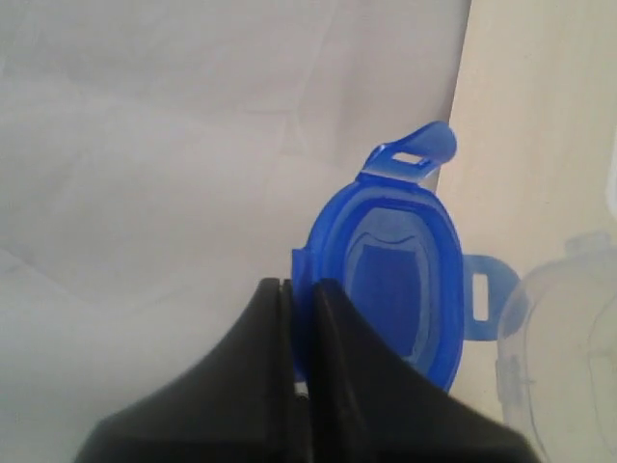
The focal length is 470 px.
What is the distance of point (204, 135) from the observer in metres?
0.473

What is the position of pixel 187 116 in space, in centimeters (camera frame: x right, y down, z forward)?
(-11.7, -9.2, 46.9)

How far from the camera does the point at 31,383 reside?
1.408ft

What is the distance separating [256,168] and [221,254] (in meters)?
0.095

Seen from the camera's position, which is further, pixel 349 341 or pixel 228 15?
pixel 228 15

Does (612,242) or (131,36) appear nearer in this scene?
(612,242)

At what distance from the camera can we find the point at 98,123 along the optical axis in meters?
0.448

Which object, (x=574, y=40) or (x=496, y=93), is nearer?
(x=574, y=40)

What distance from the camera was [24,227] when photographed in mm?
431

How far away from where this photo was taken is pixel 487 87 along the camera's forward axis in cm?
49.5

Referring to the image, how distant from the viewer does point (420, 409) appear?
62 millimetres

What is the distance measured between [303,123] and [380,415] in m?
0.455

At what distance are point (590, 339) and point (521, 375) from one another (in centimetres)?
7.3

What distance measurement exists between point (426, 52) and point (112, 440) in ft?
1.788

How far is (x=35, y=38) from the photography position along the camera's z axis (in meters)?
0.434

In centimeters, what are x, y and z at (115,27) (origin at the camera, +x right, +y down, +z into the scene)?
(-18.0, -17.2, 45.1)

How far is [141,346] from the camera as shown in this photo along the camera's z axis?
0.456 m

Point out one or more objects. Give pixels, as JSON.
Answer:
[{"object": "lid", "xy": [395, 281]}]
